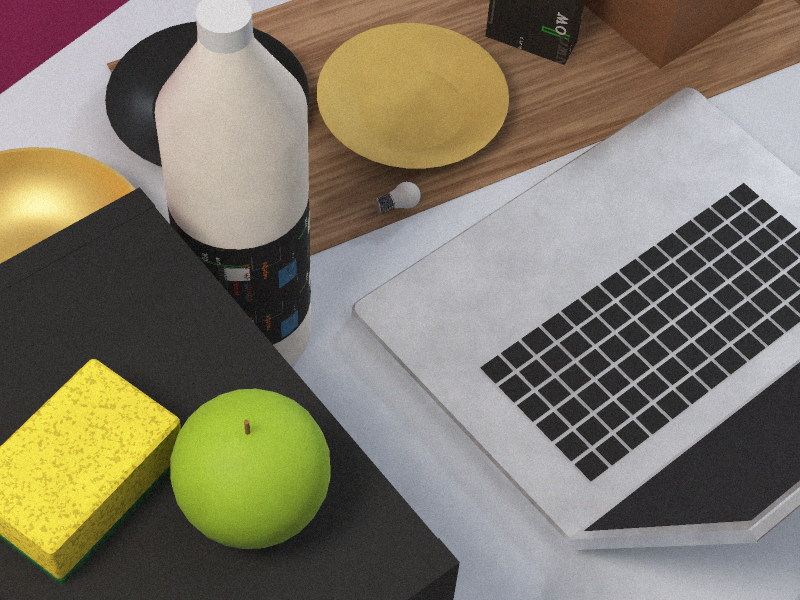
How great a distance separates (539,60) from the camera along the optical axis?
123.8 cm

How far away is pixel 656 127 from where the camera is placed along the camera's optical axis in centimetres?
118.7

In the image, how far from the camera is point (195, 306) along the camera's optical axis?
2.803ft

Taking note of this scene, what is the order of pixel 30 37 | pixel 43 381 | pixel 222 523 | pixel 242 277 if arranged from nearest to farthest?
pixel 222 523, pixel 43 381, pixel 242 277, pixel 30 37

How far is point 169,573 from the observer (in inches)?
30.14

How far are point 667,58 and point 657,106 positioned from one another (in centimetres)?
5.6

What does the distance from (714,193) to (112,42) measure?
1.601ft

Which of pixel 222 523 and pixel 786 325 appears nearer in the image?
pixel 222 523

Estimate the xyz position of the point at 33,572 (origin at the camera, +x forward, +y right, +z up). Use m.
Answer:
(0.763, -0.181, -0.135)

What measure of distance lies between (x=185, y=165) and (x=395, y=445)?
266 mm

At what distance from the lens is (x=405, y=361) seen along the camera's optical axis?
1061 millimetres

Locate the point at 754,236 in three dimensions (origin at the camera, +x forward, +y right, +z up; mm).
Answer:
(1131, 260, 47)

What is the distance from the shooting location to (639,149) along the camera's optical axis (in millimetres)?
1174

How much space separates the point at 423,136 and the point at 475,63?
0.256 feet

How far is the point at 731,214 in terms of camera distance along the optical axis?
1141mm

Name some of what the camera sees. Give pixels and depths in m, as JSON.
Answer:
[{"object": "laptop", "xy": [623, 336], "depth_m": 1.078}, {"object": "bottle", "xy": [241, 171], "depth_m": 0.871}]

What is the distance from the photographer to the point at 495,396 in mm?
1048

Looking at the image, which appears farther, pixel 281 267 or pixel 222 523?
pixel 281 267
